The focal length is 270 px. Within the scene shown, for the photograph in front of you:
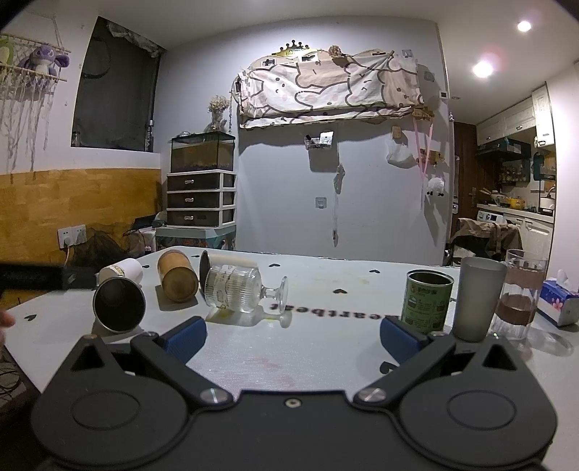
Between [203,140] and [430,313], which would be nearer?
[430,313]

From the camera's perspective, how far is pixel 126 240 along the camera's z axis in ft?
4.06

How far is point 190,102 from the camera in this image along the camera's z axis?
138.7cm

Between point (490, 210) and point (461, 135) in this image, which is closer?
point (490, 210)

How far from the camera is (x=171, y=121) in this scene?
1.44m

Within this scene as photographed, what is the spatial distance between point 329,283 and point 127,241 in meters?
1.18

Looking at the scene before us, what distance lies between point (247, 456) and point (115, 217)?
1522mm

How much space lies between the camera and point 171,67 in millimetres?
1369

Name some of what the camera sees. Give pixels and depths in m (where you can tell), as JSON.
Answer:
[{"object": "frosted grey tumbler", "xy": [478, 297], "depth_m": 0.305}, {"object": "green tin", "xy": [427, 301], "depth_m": 0.333}, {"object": "ribbed glass goblet", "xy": [239, 290]}, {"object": "white table", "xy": [326, 362], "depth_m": 0.301}, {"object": "tissue box", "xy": [559, 301]}]

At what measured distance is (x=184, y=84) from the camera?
4.499ft

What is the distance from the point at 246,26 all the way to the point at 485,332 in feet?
6.02

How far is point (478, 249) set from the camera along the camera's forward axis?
113.7 centimetres

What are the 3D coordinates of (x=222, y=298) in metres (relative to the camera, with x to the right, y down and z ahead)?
(-0.112, 0.073, 0.399)

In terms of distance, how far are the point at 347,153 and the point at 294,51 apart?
26.29 inches

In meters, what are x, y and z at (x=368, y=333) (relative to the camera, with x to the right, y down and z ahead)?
(0.105, 0.119, 0.367)

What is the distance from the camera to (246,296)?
0.40m

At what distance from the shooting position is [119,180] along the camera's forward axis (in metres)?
1.21

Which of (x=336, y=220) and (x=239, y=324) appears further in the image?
(x=336, y=220)
